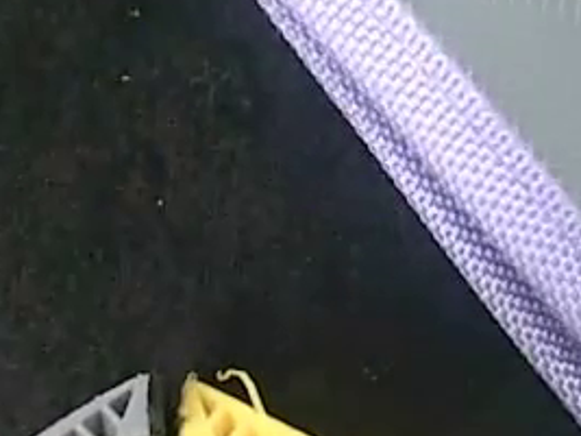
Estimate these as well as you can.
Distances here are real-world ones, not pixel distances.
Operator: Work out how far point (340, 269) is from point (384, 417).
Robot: 25 mm
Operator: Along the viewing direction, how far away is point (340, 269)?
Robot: 161 mm
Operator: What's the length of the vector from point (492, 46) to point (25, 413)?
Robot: 98 mm
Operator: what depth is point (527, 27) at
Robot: 164 mm
